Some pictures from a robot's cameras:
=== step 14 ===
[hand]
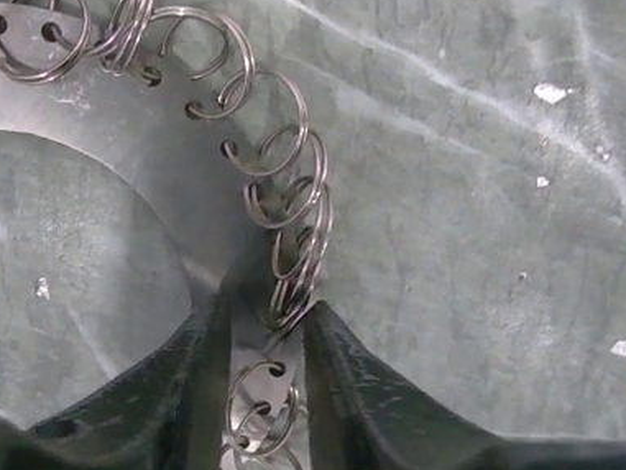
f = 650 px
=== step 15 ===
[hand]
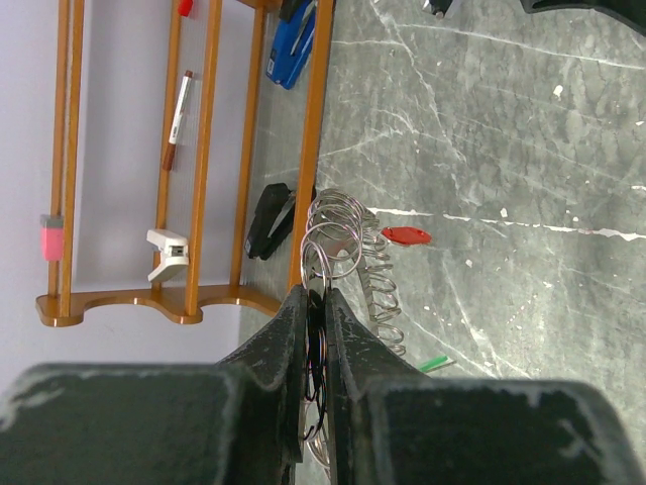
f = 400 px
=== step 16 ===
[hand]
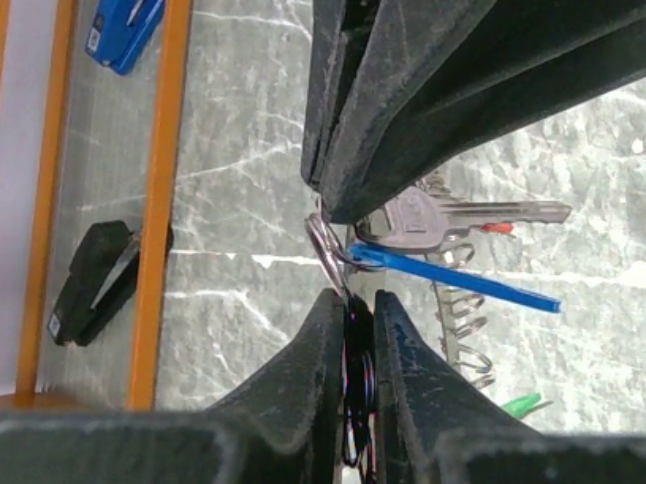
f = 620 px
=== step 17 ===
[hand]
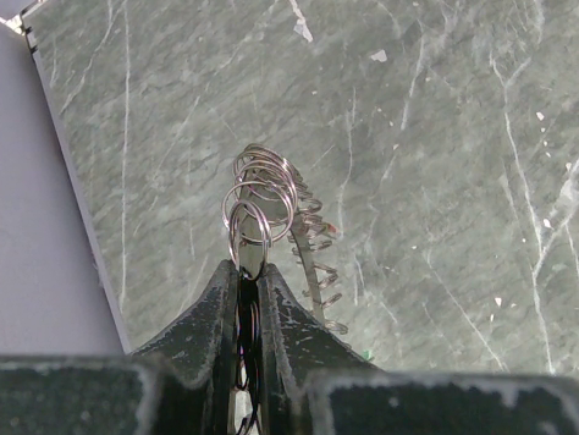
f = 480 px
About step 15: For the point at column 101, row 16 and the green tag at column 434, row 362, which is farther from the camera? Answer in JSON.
{"value": "point at column 101, row 16"}
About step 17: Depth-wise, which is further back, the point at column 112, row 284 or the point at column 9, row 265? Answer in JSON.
{"value": "point at column 112, row 284"}
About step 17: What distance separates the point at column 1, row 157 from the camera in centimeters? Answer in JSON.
{"value_cm": 45.1}
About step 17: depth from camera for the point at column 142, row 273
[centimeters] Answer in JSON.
{"value_cm": 45.5}
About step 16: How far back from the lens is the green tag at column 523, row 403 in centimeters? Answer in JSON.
{"value_cm": 39.4}
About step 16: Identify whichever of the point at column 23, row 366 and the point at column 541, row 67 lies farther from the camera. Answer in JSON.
{"value": "point at column 23, row 366"}
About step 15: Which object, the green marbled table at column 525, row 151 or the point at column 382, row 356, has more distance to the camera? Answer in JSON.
{"value": "green marbled table at column 525, row 151"}
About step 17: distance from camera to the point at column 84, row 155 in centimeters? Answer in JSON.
{"value_cm": 49.5}
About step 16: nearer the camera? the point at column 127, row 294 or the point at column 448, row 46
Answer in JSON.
{"value": "point at column 448, row 46"}
